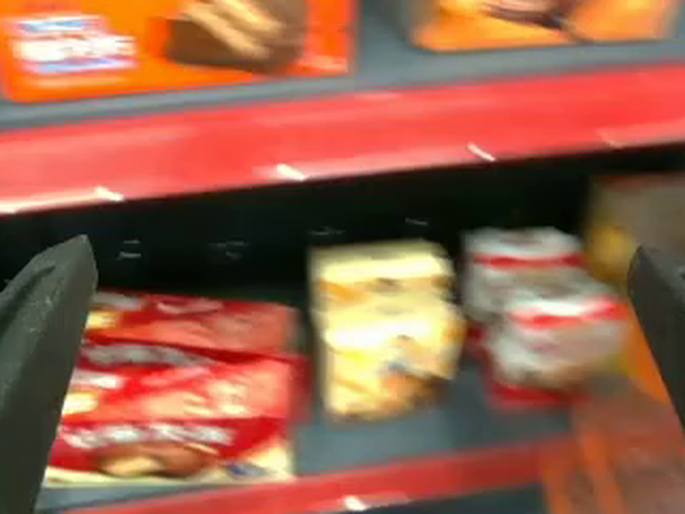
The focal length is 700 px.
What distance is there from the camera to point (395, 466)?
66.6 centimetres

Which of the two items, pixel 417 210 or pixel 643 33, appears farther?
pixel 417 210

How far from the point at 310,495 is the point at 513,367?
9.13 inches

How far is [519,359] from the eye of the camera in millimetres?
640

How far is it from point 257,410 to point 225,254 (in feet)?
0.627

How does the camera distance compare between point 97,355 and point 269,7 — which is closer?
point 269,7

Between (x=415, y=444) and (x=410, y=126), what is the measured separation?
0.392m

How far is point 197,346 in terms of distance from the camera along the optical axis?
0.595 metres

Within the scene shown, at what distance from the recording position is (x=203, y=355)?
0.589 meters

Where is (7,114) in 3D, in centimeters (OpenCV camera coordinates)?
(-16.2, -6.9, 33.6)

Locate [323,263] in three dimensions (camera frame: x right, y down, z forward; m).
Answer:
(-0.018, 0.006, 0.648)

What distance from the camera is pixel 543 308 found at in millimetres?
606

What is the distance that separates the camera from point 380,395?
2.229 feet

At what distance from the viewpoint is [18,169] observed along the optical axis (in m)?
0.348

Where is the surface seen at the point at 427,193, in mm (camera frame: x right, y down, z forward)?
(84, -63, 702)

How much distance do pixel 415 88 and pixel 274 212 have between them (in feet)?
1.131

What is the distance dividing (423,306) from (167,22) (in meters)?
0.371

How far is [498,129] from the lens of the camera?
1.274 ft

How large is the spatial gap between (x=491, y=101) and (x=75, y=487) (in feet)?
1.708

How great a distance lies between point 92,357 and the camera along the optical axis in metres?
0.588

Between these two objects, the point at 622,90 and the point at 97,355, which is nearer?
the point at 622,90
